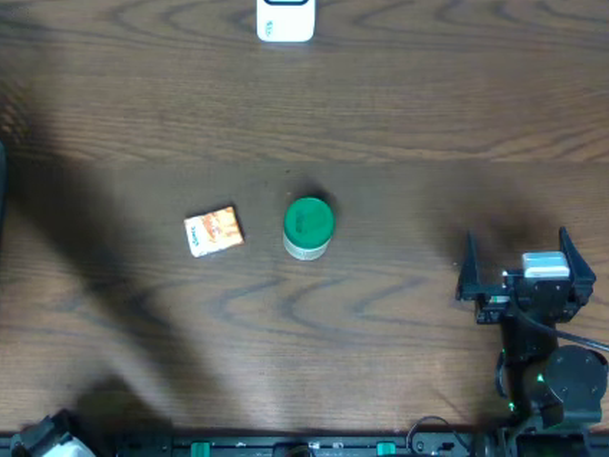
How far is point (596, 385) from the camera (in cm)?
58.9
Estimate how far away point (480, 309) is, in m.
0.703
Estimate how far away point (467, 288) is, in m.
0.709
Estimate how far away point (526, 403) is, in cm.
65.9
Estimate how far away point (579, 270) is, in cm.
69.5
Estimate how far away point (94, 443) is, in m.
0.713
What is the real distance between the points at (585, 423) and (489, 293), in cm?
16.1
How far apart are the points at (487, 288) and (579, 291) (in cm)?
9.9
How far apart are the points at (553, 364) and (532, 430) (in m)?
0.083
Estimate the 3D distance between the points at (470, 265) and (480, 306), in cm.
4.9
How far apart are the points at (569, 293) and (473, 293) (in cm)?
11.2
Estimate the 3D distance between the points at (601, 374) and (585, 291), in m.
0.131
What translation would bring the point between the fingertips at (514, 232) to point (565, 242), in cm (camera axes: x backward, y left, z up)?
3.3, -4.3, -0.9
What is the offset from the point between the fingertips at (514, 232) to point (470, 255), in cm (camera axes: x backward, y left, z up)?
2.1, 5.8, -2.5
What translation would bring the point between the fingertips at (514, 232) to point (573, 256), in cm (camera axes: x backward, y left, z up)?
4.9, -4.5, -2.4
